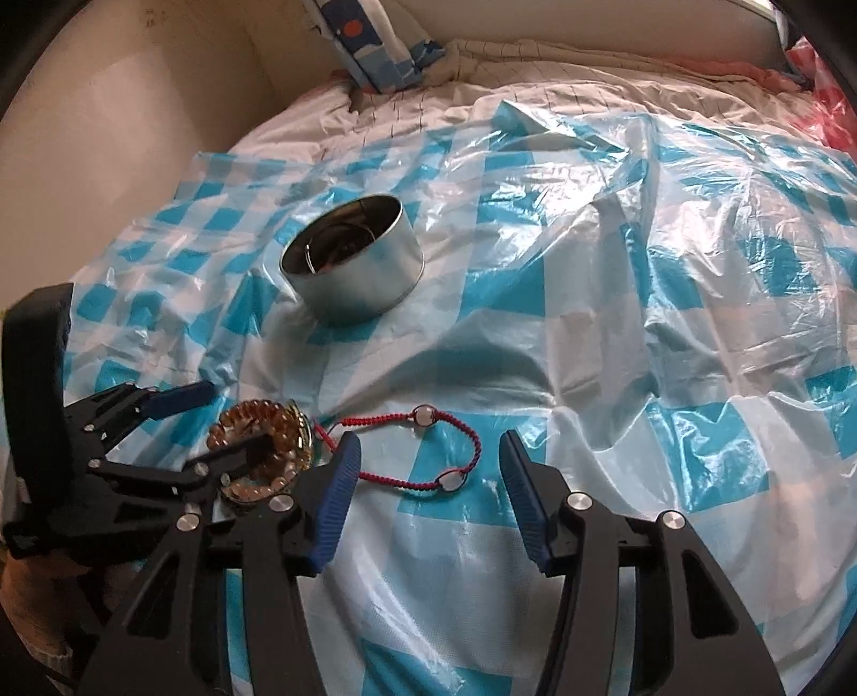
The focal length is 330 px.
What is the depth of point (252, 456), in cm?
15.0
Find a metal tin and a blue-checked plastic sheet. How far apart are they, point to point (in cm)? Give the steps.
Metal tin: at (355, 262), depth ≈ 18.7 cm
Blue-checked plastic sheet: at (635, 290), depth ≈ 14.1 cm
Offset in the image plane ≈ 15.0 cm
Depth offset = 18.7 - 14.1 = 4.6 cm
Straight-line distance = sqrt(offset in the image plane^2 + depth offset^2) = sqrt(15.0^2 + 4.6^2) = 15.7 cm
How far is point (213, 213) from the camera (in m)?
0.416
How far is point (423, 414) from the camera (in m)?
0.155
